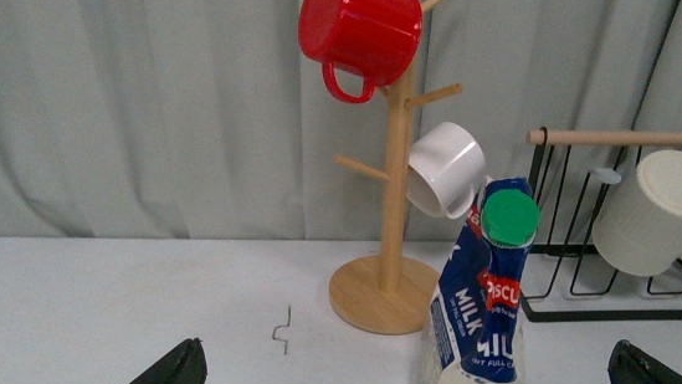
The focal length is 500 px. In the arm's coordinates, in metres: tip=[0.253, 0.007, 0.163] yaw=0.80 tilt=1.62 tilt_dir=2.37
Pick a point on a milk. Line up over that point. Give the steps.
Milk: pixel (471, 369)
Where the gripper would land: below the picture
Offset right in the picture ≈ 0.066 m
Offset up in the picture ≈ 0.141 m
Picture right, in the arm's axes = (cos(yaw), sin(yaw)) = (cos(0.80), sin(0.80)) = (0.697, 0.717)
Picture up, in the arm's axes = (-sin(yaw), cos(yaw)) = (-0.717, 0.697)
Move = offset right × picture right + offset up × picture up = 0.066 × (0.697, 0.717) + 0.141 × (-0.717, 0.697) = (-0.055, 0.146) m
New position = tip + move = (0.253, 0.007) + (-0.055, 0.146) = (0.198, 0.153) m
Distance to move = √((-0.055)² + 0.146²) = 0.156 m
Lined up before the move (within 0.02 m)? 0.156 ≥ 0.02, so no
